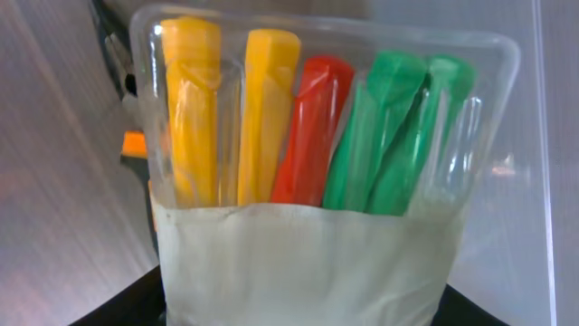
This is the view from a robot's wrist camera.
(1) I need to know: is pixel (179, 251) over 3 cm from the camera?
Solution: Yes.
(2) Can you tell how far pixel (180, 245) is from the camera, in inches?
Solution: Approximately 2.6 in.
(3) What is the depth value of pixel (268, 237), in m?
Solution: Approximately 0.062 m.
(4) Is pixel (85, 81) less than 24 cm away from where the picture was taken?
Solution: Yes.
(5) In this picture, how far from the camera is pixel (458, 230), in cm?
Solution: Approximately 19.8 cm.
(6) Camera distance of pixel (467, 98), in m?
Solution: Approximately 0.179 m.
